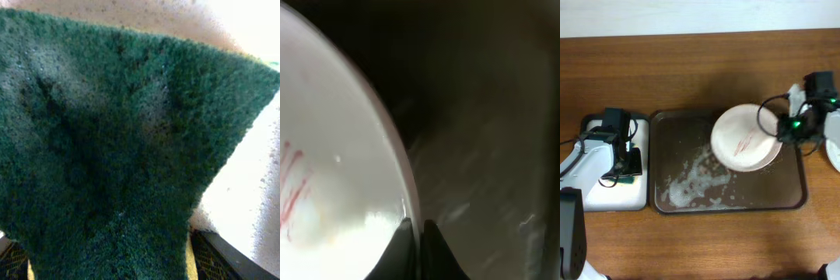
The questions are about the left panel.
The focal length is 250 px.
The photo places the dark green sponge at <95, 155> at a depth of 83 millimeters.
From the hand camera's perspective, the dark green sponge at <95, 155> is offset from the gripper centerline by 31 millimeters up.
